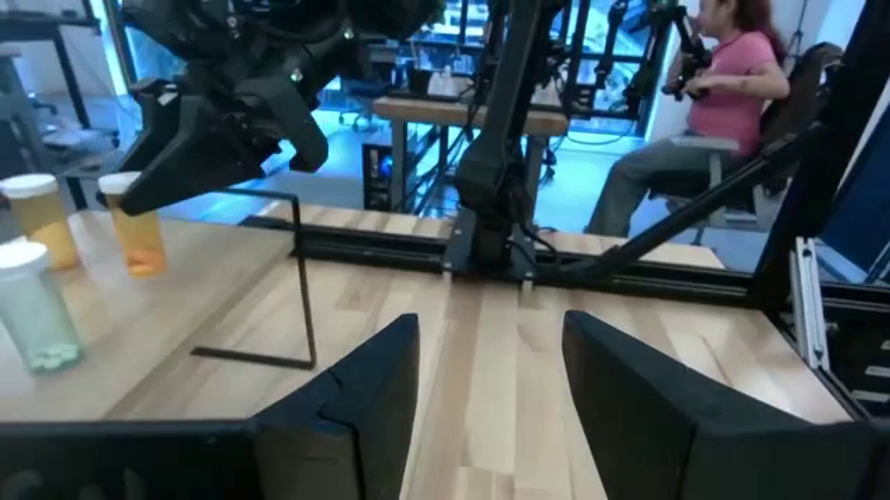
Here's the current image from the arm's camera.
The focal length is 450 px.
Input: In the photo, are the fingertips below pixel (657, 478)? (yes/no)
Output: No.
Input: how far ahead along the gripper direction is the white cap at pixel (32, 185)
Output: Still 18.1 centimetres.
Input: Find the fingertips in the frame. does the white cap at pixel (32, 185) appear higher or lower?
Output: The white cap at pixel (32, 185) is higher in the frame.
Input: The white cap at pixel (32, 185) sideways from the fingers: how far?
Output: 27.3 centimetres to the left, roughly.
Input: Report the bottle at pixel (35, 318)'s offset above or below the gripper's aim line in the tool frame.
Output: The gripper should go 4.5 centimetres down.
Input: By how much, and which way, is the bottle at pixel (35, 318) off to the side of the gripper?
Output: That's 20.5 centimetres to the left.
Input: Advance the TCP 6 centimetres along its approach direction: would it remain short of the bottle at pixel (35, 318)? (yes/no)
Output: yes
